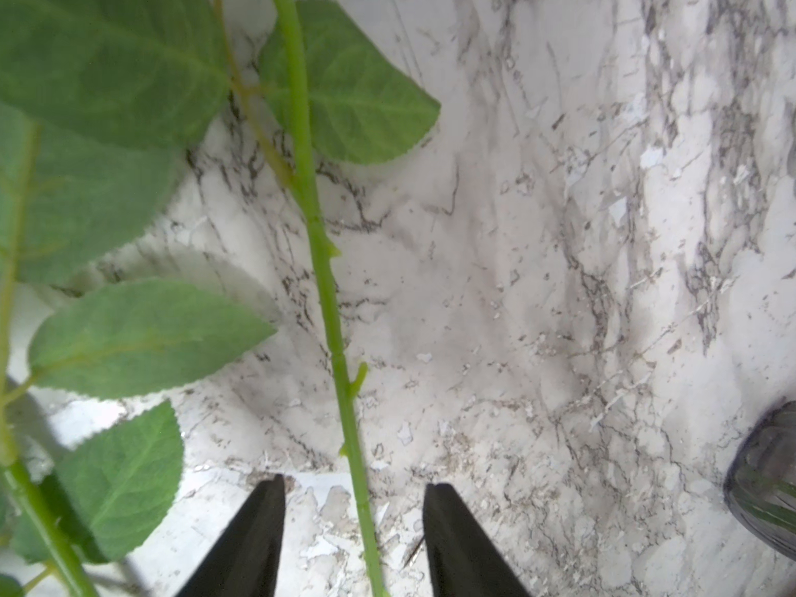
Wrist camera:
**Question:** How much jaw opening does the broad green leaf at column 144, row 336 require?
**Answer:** about 2.9cm

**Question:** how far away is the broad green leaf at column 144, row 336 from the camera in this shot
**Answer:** about 8.5cm

